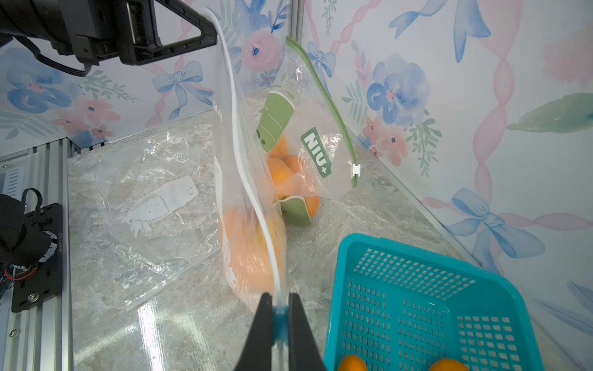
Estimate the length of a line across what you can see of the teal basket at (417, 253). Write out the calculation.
Actual span ≈ 28.2 cm
Edge pixels: (332, 302), (524, 302)
Span in pixels = 524 − 332 = 192 px
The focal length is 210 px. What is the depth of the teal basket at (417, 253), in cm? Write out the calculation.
Distance = focal length × actual span / span in pixels = 210 × 28.2 / 192 = 30.8 cm
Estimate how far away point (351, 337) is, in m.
0.360
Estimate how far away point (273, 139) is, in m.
0.365
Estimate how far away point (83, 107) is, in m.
0.547
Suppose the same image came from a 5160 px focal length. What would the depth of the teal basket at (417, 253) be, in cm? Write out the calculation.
Distance = focal length × actual span / span in pixels = 5160 × 28.2 / 192 = 757.9 cm
